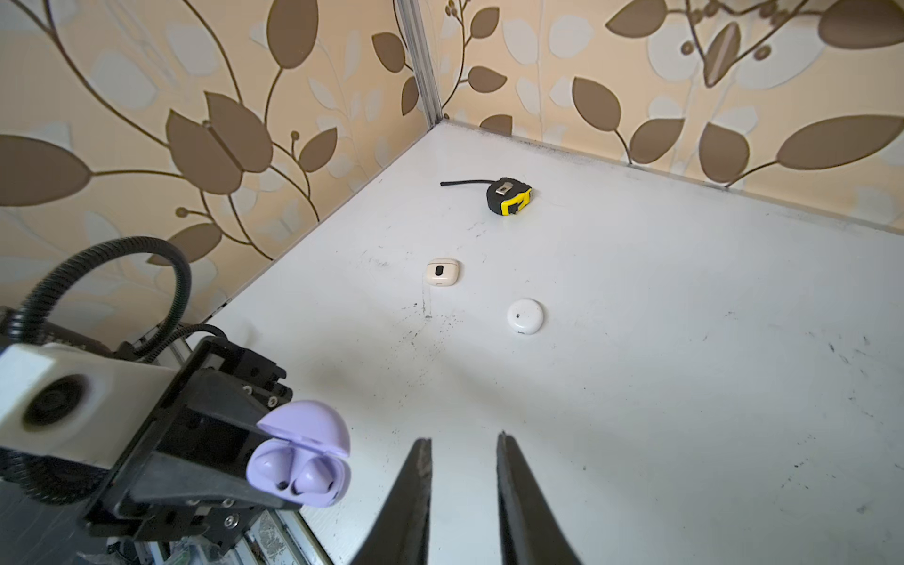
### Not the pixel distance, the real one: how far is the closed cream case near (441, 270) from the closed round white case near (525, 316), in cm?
15.2 centimetres

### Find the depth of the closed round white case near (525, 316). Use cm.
43.6 centimetres

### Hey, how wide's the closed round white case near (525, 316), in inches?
2.0 inches

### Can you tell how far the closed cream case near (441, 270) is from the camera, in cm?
50.8 centimetres

